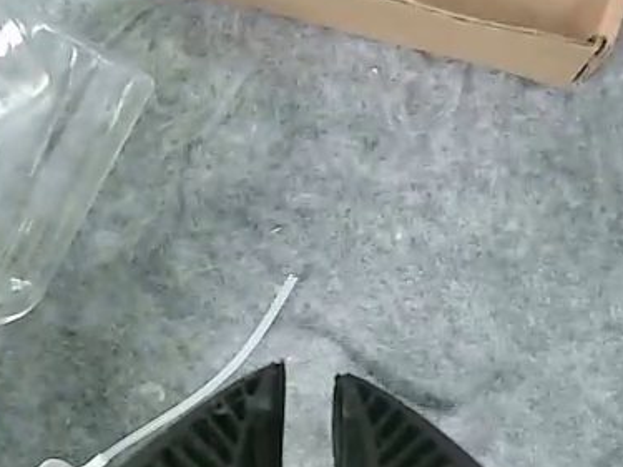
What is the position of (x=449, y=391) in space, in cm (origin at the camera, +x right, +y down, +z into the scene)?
(4.6, 5.2, 24.4)

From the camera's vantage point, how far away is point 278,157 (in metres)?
0.255

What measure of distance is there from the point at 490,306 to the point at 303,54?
10.4 cm

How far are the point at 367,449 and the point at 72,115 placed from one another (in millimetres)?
194

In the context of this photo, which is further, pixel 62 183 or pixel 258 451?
pixel 62 183

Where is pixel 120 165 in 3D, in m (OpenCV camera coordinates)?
(-0.065, -0.023, 0.264)

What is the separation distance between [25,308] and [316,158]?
11.4cm

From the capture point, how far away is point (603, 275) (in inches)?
9.32

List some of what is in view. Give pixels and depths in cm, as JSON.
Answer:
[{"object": "box wall", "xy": [366, 15], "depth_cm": 22.0}]

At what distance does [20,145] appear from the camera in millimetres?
270

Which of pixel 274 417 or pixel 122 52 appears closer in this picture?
pixel 274 417

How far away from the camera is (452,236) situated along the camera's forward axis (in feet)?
0.803

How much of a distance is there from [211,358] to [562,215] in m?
0.127

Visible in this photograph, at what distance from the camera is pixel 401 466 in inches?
4.15

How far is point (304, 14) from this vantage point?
0.793 ft

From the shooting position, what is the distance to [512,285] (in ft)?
0.792

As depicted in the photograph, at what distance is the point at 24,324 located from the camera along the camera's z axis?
0.884ft
